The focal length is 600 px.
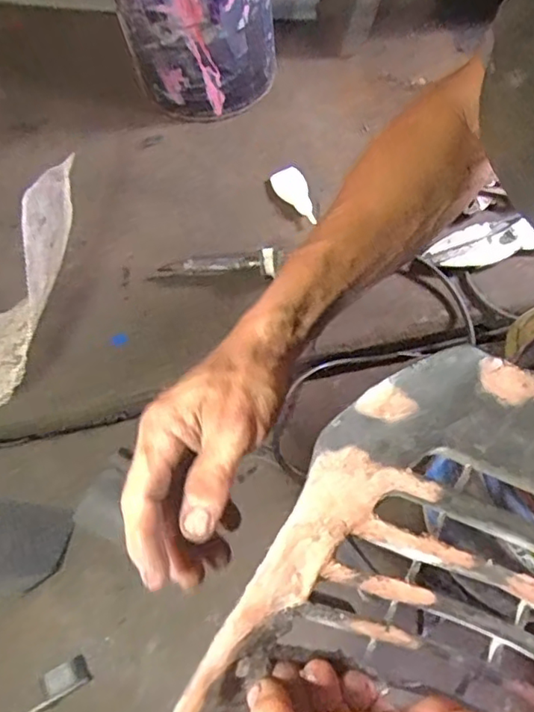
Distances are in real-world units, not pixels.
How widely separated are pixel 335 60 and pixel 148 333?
1.314 ft

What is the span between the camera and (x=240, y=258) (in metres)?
0.57

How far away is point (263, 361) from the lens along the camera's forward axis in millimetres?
341

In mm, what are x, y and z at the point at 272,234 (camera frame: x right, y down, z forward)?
(6, -125, 607)

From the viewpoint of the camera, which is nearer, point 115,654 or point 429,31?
point 115,654

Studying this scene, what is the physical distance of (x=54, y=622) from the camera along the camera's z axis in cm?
49.6

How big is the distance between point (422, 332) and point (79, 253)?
0.35m

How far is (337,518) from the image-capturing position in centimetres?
29.6

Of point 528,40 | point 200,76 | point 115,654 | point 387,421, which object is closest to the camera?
point 528,40

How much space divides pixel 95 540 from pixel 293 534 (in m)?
0.26

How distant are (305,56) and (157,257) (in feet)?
1.03

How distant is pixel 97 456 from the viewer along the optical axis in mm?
541

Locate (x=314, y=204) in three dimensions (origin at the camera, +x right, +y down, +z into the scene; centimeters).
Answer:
(5.0, -16.0, 61.3)

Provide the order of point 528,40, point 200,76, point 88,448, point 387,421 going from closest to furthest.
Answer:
point 528,40, point 387,421, point 88,448, point 200,76

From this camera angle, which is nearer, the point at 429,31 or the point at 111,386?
the point at 111,386

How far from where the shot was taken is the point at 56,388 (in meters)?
0.56

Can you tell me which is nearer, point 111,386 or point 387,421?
point 387,421

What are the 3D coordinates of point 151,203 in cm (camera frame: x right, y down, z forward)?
(-12.2, -16.4, 63.5)

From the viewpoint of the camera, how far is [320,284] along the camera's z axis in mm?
368

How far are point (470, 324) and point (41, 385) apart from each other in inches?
16.04

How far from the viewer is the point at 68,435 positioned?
1.804 feet

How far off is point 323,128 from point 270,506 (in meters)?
0.42

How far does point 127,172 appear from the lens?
2.135 feet
